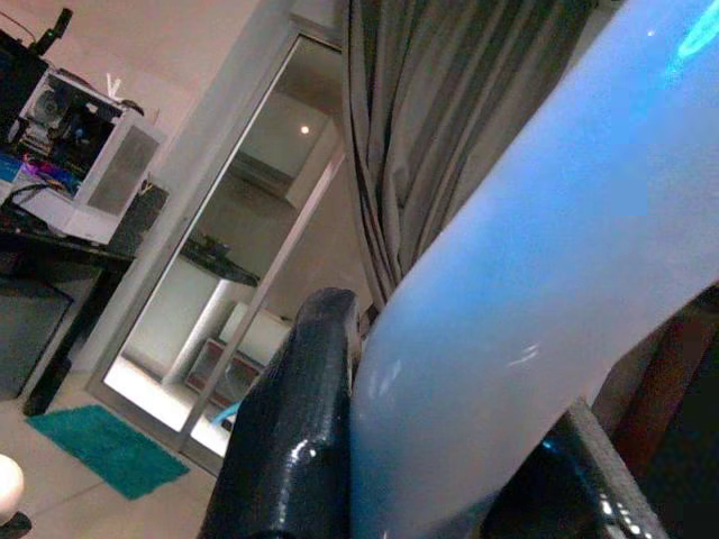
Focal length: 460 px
- the spot at (348,417) range from camera: 6.0 cm
- the spot at (306,314) camera depth: 7.8 cm
- range to the spot at (517,473): 6.3 cm
- deeper object, the spot at (71,201) vs the spot at (500,164): the spot at (71,201)
- distance from camera to the spot at (613,19): 6.0 cm
- real distance the spot at (71,201) to the spot at (613,19): 134.1 cm
- the spot at (336,361) camera depth: 6.7 cm
